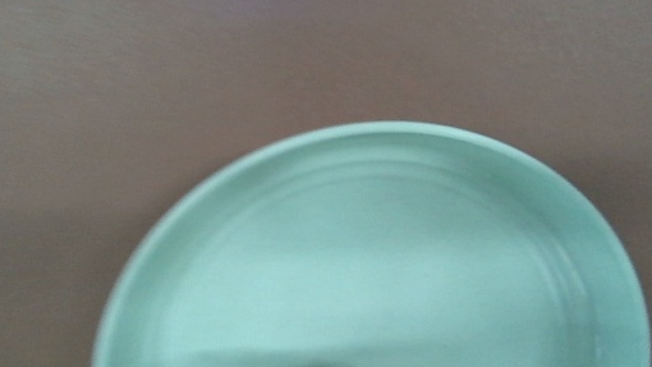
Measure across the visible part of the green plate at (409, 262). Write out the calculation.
True size ≈ 18.9 cm
Edges: (101, 327), (647, 327)
Size in the image = 647 - 101 = 546 px
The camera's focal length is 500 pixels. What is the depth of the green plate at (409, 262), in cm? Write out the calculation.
Distance from the camera = focal length * true size / size in the image = 500 * 18.9 / 546 = 17.3 cm
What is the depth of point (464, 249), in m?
0.186
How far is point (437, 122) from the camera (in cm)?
18.0
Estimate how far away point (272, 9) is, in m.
0.169
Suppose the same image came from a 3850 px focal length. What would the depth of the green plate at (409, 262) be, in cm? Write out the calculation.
Distance from the camera = focal length * true size / size in the image = 3850 * 18.9 / 546 = 133.3 cm
